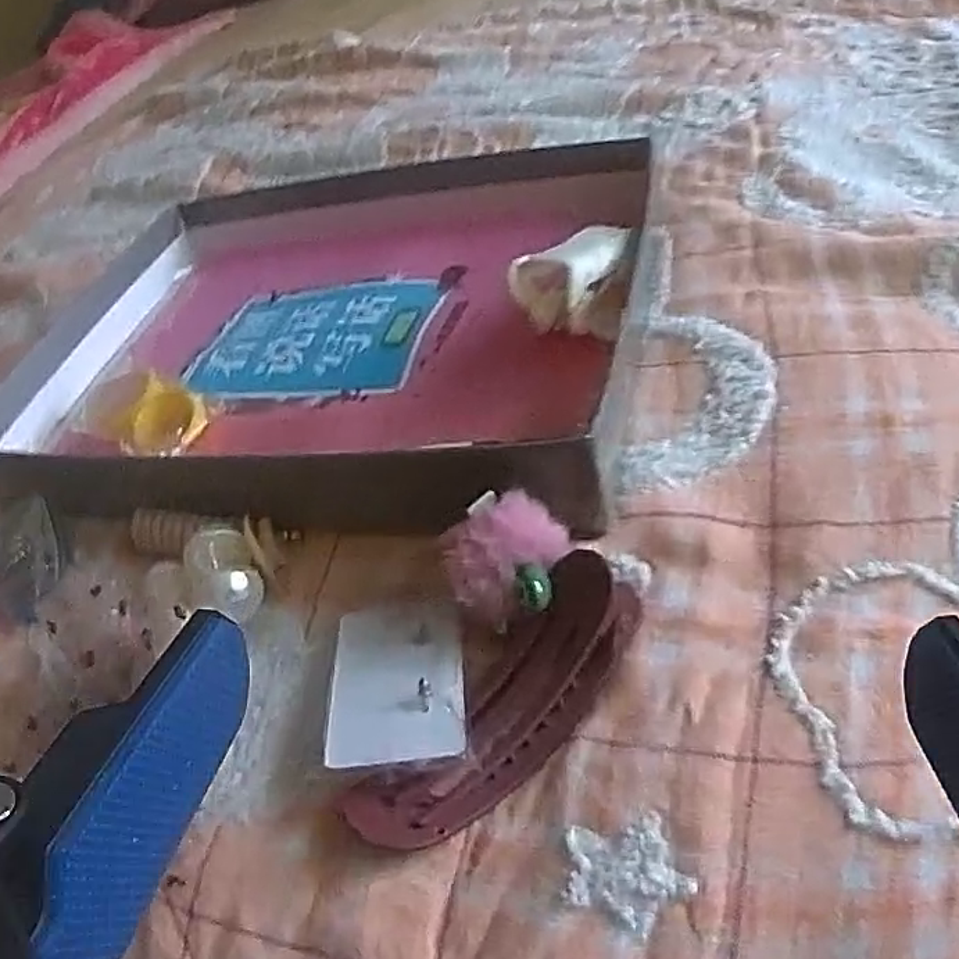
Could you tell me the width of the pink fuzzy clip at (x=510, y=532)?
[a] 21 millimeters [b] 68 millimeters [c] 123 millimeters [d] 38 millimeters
[d]
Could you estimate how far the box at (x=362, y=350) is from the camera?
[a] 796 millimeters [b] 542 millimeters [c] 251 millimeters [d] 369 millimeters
[d]
